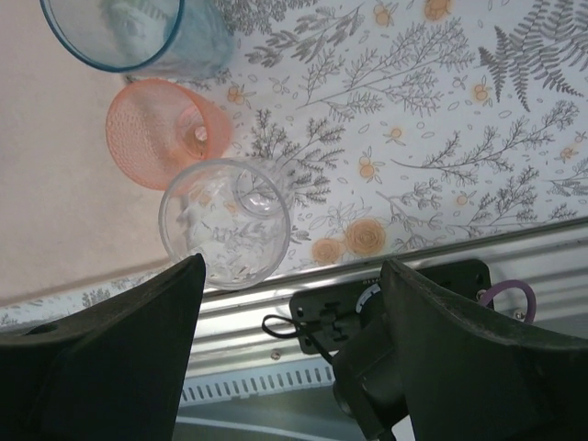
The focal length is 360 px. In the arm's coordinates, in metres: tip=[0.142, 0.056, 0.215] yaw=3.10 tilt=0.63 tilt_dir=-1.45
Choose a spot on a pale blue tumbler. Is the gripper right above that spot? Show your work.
Pale blue tumbler: pixel (170, 39)
Where the gripper would land: (320, 186)
Offset right in the picture ≈ -0.075 m
Offset up in the picture ≈ 0.103 m
Picture right, in the arm's axes = (cos(yaw), sin(yaw)) = (cos(3.10), sin(3.10)) = (-0.999, 0.042)
Picture up, in the arm's axes = (-sin(yaw), cos(yaw)) = (-0.042, -0.999)
Move = offset right · picture right + offset up · picture up = -0.075 · (-0.999, 0.042) + 0.103 · (-0.042, -0.999) = (0.071, -0.106) m
New position = tip + move = (0.142, 0.056) + (0.071, -0.106) = (0.213, -0.050) m
Distance to move = √(0.071² + (-0.106)²) = 0.128 m
Lined up (within 0.02 m)? 0.128 ≥ 0.02, so no
